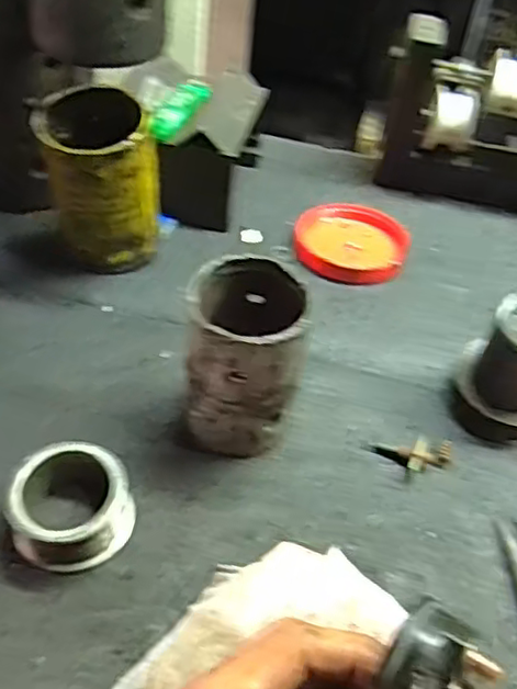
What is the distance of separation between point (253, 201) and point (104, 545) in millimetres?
346

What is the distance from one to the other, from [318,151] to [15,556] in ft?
1.525

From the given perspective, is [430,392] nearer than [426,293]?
Yes

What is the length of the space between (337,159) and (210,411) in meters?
0.365

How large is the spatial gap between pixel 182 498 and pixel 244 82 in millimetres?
375

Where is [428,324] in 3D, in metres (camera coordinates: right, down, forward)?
(0.128, -0.015, 0.532)

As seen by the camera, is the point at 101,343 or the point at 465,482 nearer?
the point at 465,482

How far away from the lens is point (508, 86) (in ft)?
1.854

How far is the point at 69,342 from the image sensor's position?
0.482 metres

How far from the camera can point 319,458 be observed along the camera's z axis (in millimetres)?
436

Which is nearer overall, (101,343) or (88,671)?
(88,671)

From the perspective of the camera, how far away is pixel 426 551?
15.57 inches

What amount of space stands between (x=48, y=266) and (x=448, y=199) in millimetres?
370

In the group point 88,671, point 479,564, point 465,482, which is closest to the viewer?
point 88,671

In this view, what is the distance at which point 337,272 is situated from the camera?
0.552 meters

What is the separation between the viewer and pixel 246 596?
36.0cm

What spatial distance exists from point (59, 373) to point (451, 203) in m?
0.398

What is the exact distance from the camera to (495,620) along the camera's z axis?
36.8cm

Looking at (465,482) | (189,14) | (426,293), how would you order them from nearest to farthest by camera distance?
1. (465,482)
2. (426,293)
3. (189,14)

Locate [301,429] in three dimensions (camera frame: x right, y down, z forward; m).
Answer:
(0.027, 0.055, 0.449)

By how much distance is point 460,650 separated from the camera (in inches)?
9.87

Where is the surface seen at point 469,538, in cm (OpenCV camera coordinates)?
(12.0, 11.1, 40.1)

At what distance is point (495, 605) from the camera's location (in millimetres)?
374
